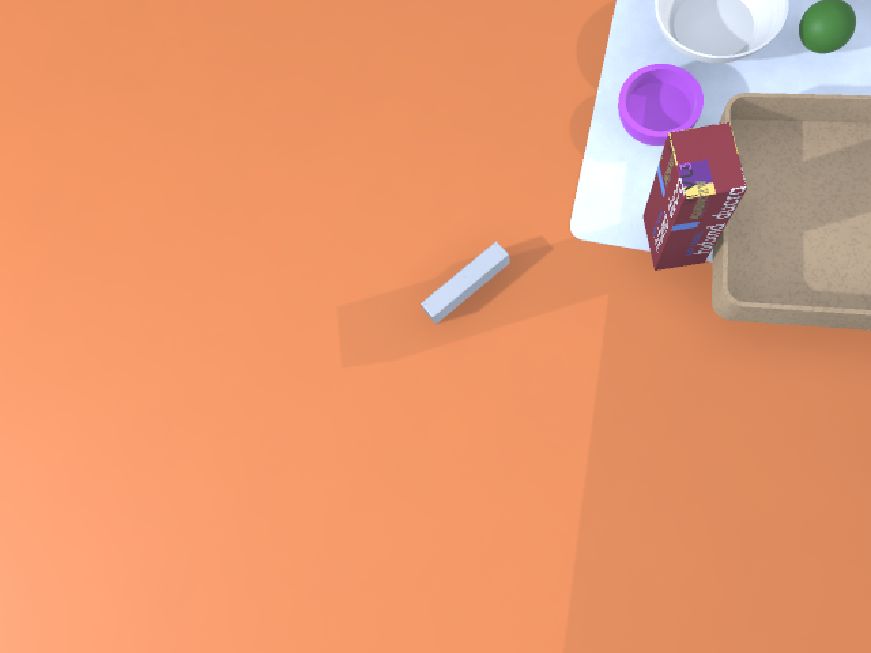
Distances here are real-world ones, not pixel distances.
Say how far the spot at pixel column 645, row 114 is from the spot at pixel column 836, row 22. 5.9 in
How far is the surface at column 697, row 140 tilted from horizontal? 0°
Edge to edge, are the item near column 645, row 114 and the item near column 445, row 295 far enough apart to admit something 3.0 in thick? Yes
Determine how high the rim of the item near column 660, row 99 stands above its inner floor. 0.6 in
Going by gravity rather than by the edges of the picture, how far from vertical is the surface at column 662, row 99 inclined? 90°
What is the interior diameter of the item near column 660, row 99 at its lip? 2.1 in
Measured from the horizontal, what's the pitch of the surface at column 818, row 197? 0°
